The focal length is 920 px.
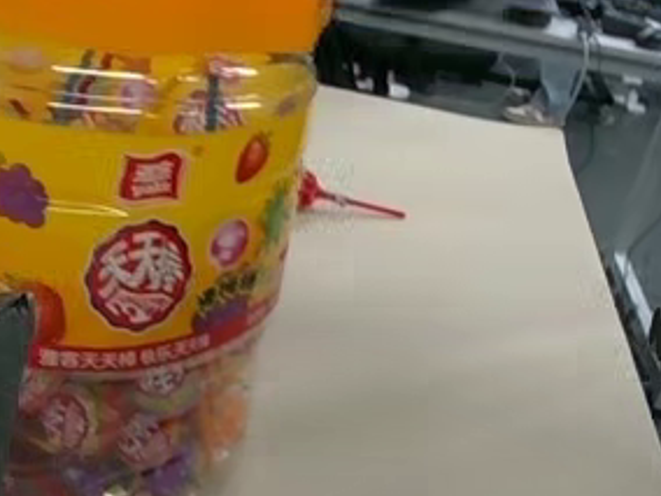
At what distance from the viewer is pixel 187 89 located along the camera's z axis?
0.242m

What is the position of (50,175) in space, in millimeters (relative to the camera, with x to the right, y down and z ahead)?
(-76, -19, 244)

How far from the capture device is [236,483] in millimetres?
361

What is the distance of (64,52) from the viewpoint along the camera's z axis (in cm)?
23.1

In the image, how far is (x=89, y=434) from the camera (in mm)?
283

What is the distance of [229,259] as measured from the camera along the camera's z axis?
10.90 inches

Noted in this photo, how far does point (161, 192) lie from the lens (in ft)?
0.827

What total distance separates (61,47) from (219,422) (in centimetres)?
14.2

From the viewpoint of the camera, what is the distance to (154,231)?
25.7 cm

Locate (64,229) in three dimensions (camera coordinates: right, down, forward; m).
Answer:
(-0.074, -0.005, 0.250)

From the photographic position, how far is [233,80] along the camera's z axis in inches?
9.80

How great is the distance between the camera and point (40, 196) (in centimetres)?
24.6

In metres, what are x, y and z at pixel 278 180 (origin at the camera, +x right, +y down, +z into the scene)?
(-0.017, -0.020, 0.281)
